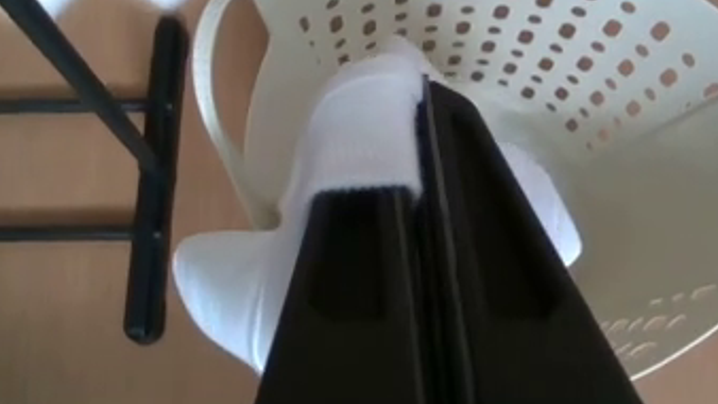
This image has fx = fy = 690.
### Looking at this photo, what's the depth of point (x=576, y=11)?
That's 0.654 meters.

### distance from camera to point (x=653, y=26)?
It's about 0.615 meters away.

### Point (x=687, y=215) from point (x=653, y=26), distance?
My estimate is 0.171 meters.

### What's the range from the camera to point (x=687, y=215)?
It's about 0.608 meters away.

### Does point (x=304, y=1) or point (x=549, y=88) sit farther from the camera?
My answer is point (x=549, y=88).

